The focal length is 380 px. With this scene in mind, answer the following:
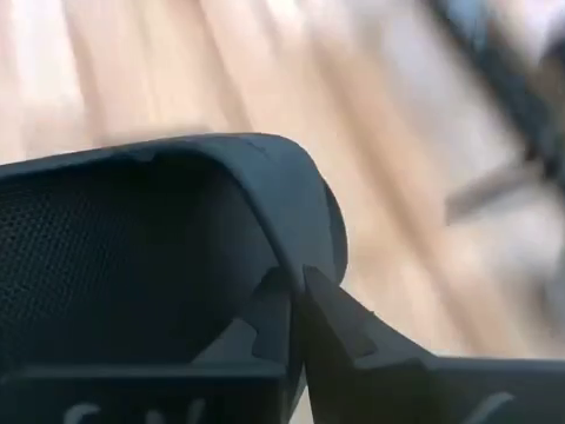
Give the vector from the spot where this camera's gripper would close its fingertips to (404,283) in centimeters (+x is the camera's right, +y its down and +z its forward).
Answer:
(10.6, 4.5, 24.1)

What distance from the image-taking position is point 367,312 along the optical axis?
3.04 inches

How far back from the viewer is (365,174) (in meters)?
0.39

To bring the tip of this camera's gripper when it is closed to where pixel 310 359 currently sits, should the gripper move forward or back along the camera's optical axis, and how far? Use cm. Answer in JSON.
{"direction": "back", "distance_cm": 2.4}

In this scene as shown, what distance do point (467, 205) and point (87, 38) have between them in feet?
1.36

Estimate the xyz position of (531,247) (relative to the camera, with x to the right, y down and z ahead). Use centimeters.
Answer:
(27.9, 4.0, 44.2)

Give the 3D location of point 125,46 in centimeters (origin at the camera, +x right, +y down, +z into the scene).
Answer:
(-14.3, -15.1, 33.7)

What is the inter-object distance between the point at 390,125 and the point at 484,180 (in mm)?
134

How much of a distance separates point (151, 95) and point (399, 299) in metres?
0.28

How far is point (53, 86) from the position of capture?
0.29 m

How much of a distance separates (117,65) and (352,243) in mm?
261

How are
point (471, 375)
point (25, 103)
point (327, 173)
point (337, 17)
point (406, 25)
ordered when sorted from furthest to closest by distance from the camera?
point (406, 25) > point (337, 17) > point (327, 173) > point (25, 103) > point (471, 375)

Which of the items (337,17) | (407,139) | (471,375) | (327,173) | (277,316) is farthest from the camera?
(337,17)

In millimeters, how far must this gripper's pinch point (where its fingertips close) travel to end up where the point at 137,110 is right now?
261

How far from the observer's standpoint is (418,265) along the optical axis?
365mm

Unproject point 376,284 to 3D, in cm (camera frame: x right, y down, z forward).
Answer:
(8.1, 6.3, 33.8)

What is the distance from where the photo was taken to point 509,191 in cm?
47.2

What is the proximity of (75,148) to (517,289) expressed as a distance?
43.6 cm

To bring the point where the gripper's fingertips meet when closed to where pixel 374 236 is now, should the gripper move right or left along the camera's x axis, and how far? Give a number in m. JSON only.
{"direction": "right", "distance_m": 0.082}

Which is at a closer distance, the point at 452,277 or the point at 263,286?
the point at 263,286

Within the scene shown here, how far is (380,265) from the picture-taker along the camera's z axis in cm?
34.8

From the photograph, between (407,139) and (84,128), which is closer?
(84,128)

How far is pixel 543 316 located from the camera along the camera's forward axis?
0.40m

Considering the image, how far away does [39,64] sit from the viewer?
29.4cm

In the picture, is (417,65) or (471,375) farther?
(417,65)

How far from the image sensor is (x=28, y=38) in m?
0.30

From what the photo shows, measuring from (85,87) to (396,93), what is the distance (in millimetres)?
345
